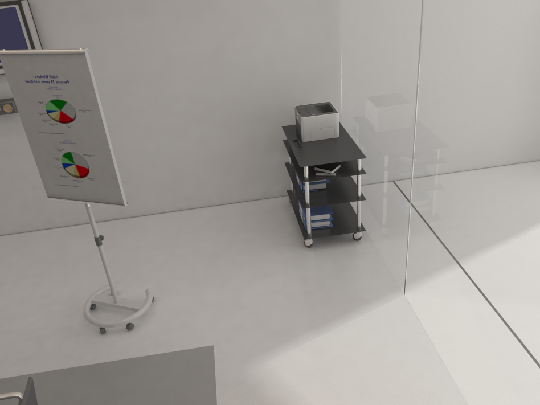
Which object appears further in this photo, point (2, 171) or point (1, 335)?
point (2, 171)

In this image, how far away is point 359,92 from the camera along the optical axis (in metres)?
4.43

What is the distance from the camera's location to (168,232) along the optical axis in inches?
201

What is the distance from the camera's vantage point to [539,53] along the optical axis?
1952mm

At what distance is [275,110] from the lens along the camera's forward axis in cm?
508

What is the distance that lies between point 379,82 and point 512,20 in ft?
5.91

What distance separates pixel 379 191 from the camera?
14.0ft

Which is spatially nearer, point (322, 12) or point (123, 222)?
point (322, 12)

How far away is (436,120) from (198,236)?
275cm

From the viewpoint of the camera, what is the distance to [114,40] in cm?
456

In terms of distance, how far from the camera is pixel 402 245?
3.85 m

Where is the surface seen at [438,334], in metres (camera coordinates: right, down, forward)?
(1.12, 0.87, 3.36)

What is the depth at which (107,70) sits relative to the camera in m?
4.67

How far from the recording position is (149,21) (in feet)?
14.8

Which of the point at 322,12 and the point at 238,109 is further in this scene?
the point at 238,109

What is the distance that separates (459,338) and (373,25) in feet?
7.58

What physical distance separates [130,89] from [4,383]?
8.94 ft

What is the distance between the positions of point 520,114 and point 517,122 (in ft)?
0.13

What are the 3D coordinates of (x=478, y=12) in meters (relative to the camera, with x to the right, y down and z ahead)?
(0.96, -0.87, 2.34)

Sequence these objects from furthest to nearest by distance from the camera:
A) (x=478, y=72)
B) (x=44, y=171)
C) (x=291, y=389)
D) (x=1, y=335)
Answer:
1. (x=1, y=335)
2. (x=44, y=171)
3. (x=291, y=389)
4. (x=478, y=72)

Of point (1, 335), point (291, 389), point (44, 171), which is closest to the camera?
point (291, 389)

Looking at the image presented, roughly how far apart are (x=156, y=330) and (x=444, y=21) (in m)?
2.88

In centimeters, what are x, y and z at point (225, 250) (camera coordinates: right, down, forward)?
(-41, 45, 473)
